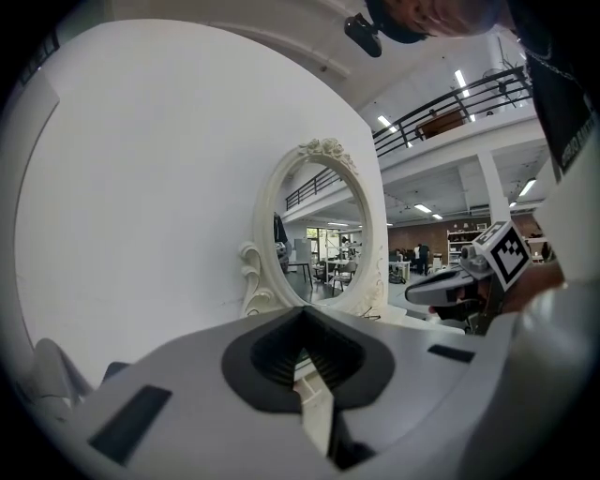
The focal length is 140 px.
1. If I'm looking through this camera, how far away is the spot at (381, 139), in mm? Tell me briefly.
The range from the camera to the spot at (381, 139) is 2762 mm.
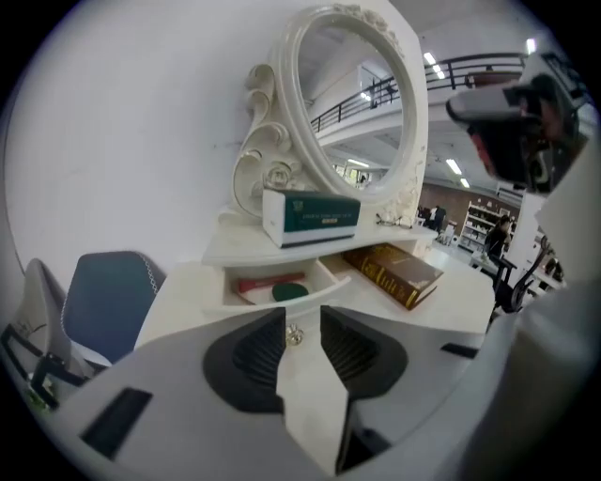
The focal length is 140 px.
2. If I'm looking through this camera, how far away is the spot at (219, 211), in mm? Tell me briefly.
The range from the camera to the spot at (219, 211) is 267 mm.
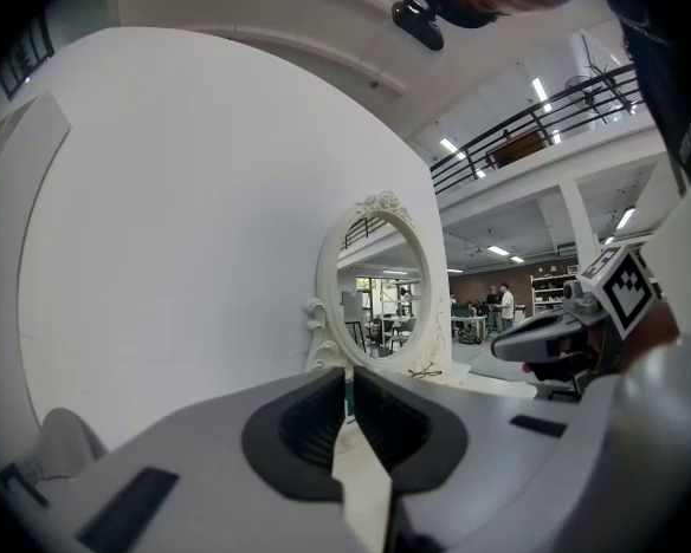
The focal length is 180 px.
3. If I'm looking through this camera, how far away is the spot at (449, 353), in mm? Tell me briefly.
The range from the camera to the spot at (449, 353) is 795 mm.
